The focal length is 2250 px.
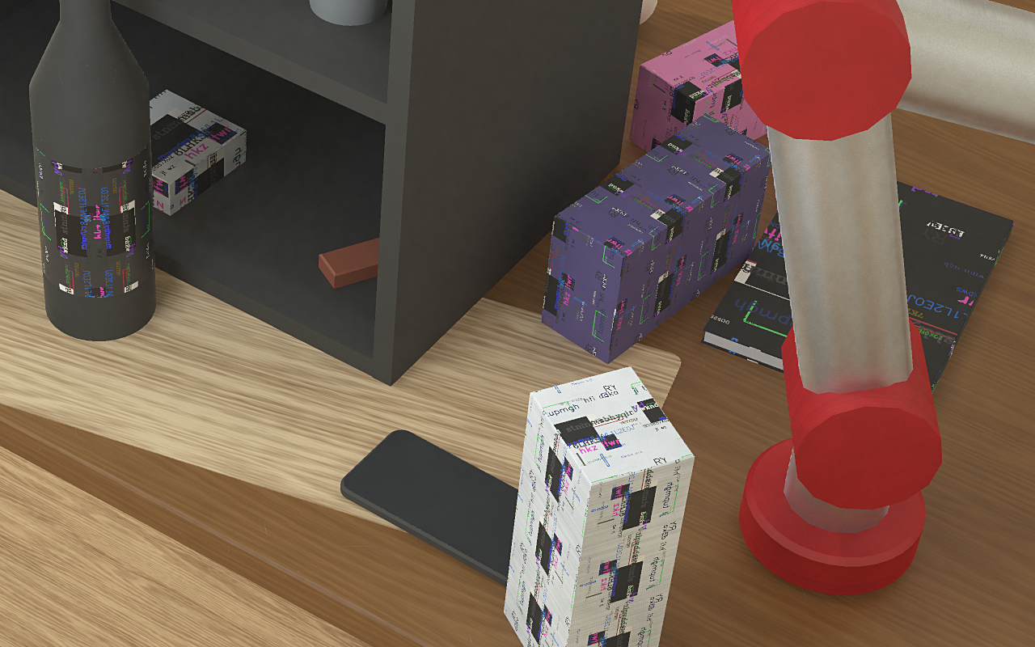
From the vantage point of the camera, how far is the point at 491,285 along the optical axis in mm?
1612

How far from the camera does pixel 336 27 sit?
1440 mm

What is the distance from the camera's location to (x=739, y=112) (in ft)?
5.69

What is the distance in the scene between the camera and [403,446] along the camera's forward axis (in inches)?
58.15

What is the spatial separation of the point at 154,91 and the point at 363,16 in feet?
1.12

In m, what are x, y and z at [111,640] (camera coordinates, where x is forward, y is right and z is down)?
(2.508, -0.452, 0.353)

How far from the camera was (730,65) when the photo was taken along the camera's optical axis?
1722 mm

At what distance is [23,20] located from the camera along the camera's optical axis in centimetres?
178.5

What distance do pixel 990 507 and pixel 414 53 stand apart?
492 mm

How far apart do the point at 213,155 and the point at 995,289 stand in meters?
0.58

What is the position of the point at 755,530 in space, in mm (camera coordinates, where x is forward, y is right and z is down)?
(1428, 151, 132)

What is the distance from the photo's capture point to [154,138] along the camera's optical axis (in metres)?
1.64

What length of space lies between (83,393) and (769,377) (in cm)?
47.0

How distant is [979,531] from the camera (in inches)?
58.11

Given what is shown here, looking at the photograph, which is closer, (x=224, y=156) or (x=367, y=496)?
(x=367, y=496)

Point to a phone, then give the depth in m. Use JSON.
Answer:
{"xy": [437, 501], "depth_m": 1.443}

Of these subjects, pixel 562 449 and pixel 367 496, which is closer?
pixel 562 449

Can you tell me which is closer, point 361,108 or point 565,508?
point 565,508
